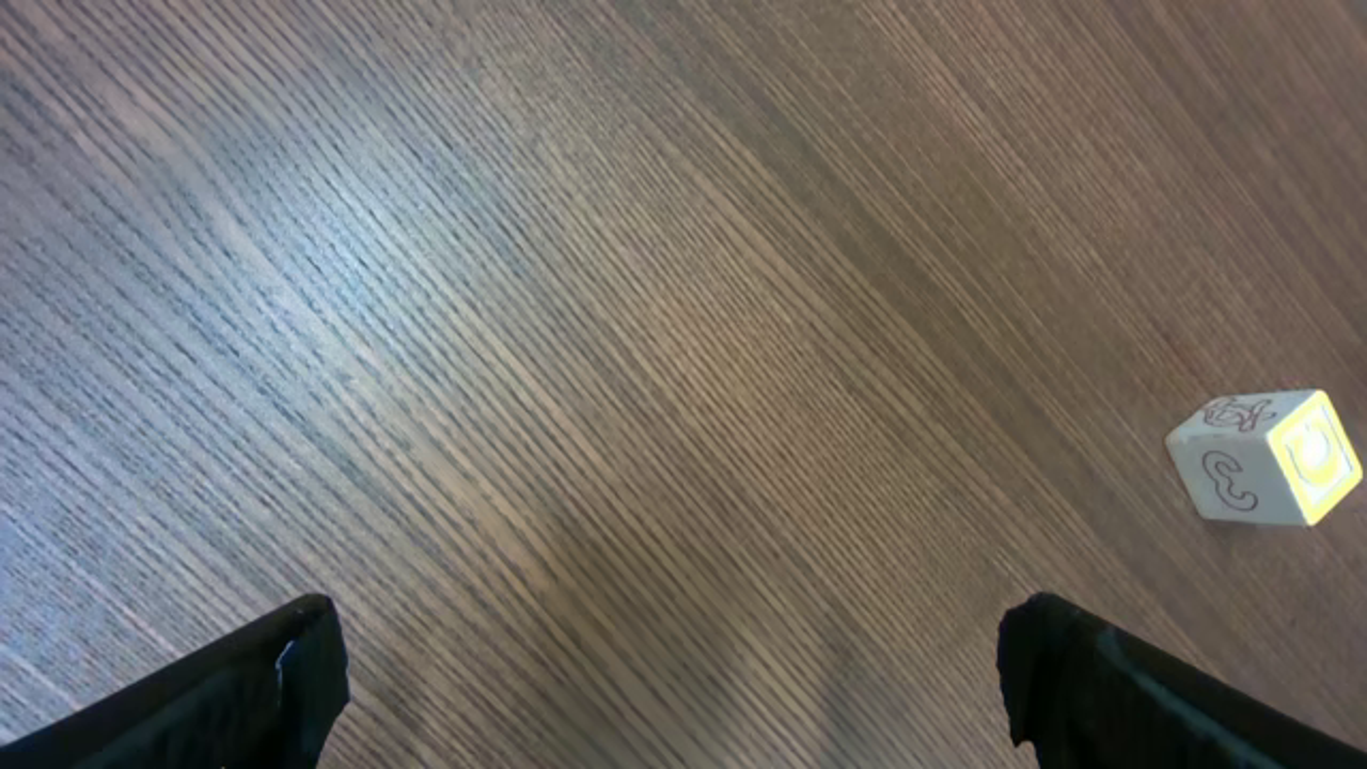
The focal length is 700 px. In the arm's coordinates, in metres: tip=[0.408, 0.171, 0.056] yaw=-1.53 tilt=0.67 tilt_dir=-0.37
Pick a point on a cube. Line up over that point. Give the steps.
Cube: pixel (1269, 468)
Going straight down, the gripper lands at: (591, 572)
Offset right in the picture ≈ 0.188 m
Offset up in the picture ≈ 0.025 m
Picture right, in the arm's axes = (cos(yaw), sin(yaw)) = (cos(-1.53), sin(-1.53)) = (0.041, -0.999)
Picture up, in the arm's axes = (-sin(yaw), cos(yaw)) = (0.999, 0.041)
Move = offset right × picture right + offset up × picture up = 0.188 × (0.041, -0.999) + 0.025 × (0.999, 0.041) = (0.033, -0.187) m
Target = tip + move = (0.408, 0.171) + (0.033, -0.187) = (0.441, -0.016) m
Length of the move = √(0.033² + (-0.187)²) = 0.190 m
Already lined up (within 0.02 m)? 0.190 ≥ 0.02, so no
